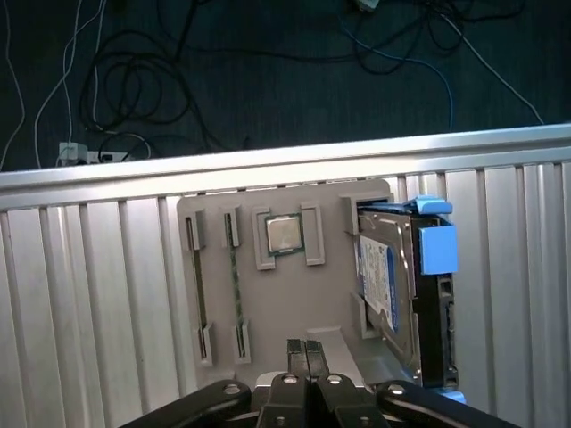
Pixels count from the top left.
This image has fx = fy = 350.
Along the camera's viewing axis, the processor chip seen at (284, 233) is 33.6 centimetres out.
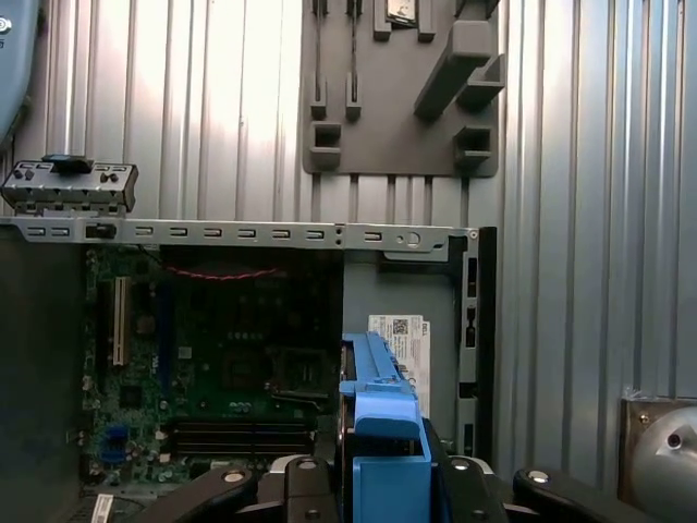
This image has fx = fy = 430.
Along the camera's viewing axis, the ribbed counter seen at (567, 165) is 46.8 centimetres out.
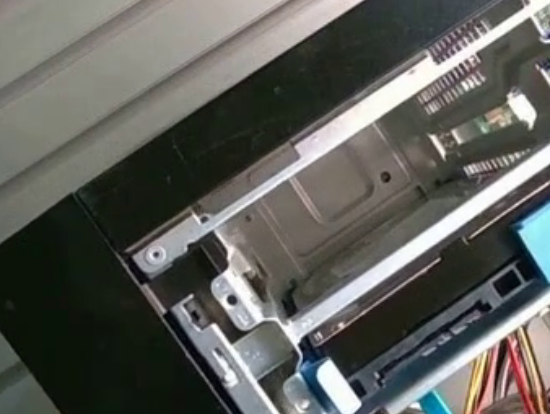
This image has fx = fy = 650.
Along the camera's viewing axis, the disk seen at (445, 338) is 18.6 centimetres out.
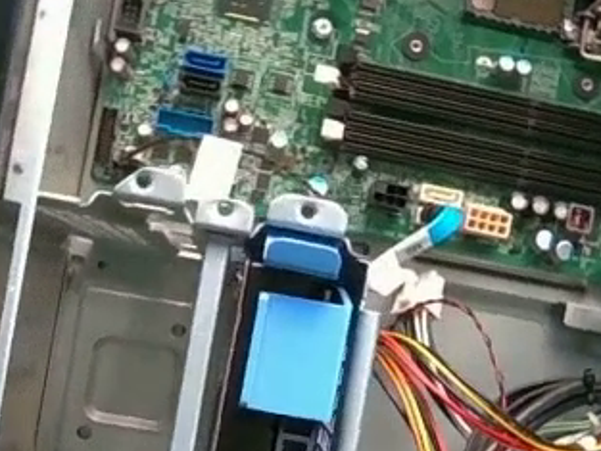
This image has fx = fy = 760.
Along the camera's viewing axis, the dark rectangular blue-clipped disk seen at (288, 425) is 16.8 centimetres out.
